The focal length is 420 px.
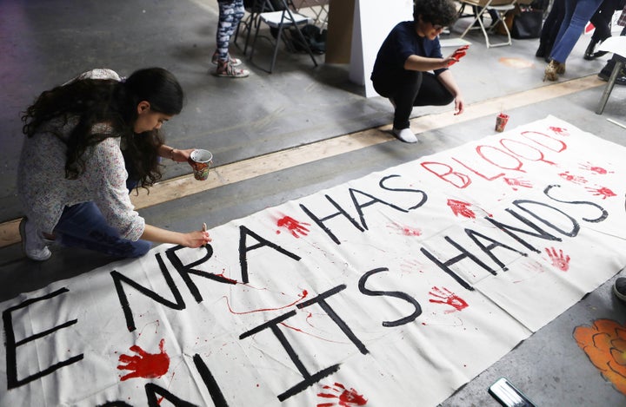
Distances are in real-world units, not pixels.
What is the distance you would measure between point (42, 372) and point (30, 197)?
0.60m

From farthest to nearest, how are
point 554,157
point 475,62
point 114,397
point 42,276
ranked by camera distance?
point 475,62
point 554,157
point 42,276
point 114,397

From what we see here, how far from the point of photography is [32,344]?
1479 millimetres

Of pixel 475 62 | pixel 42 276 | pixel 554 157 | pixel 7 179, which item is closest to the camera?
pixel 42 276

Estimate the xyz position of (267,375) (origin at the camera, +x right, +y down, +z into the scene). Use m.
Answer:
(-0.16, 0.59, 1.44)

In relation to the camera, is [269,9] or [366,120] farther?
[269,9]

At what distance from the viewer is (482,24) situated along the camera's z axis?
193 inches

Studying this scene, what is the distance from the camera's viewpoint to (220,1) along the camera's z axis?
3305 mm

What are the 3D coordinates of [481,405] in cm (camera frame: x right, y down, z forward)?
(57, 69, 143)

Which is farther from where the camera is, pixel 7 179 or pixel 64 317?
pixel 7 179

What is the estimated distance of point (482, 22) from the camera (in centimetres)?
504

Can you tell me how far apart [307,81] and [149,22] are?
7.07 ft

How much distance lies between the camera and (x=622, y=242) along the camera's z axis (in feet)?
7.10

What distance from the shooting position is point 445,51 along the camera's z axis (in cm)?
460

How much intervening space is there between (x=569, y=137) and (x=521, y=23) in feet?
9.32

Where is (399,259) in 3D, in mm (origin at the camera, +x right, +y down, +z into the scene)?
(401, 262, 1952)

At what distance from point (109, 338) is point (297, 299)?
71cm

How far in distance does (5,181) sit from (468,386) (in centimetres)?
241

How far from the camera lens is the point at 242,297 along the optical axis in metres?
1.70

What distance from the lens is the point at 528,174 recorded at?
2656 millimetres

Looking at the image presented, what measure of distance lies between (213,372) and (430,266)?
1051 millimetres

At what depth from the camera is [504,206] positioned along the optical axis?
7.73ft

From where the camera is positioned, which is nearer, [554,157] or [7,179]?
[7,179]
